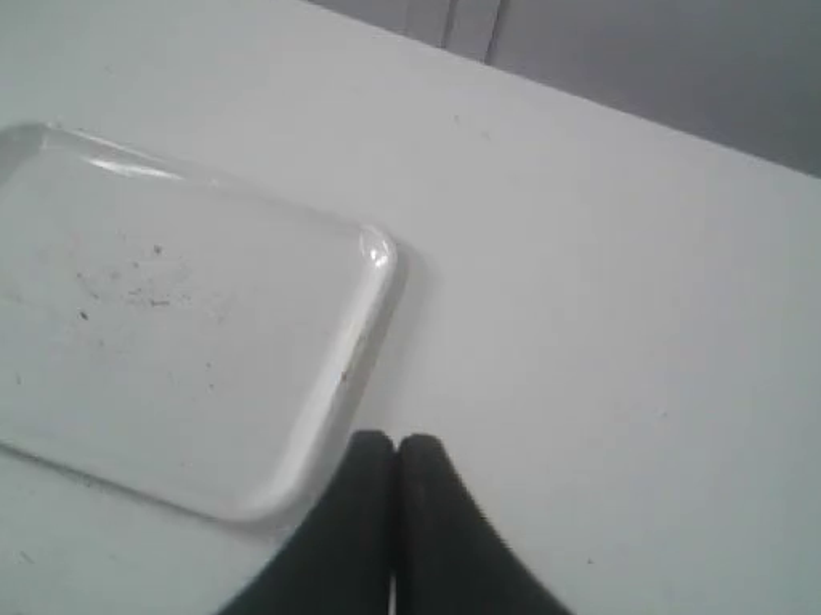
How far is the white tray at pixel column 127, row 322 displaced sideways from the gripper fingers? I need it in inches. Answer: Roughly 5 in left for the white tray at pixel column 127, row 322.
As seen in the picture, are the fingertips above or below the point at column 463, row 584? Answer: In the picture, the fingertips are above the point at column 463, row 584.
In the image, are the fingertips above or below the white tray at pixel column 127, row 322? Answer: In the image, the fingertips are below the white tray at pixel column 127, row 322.
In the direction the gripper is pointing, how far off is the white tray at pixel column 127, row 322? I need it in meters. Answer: Roughly 0.28 m ahead of the tips.
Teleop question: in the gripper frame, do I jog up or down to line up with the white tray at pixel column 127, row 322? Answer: To aim directly at the white tray at pixel column 127, row 322, the end effector must shift, in its own frame, down.
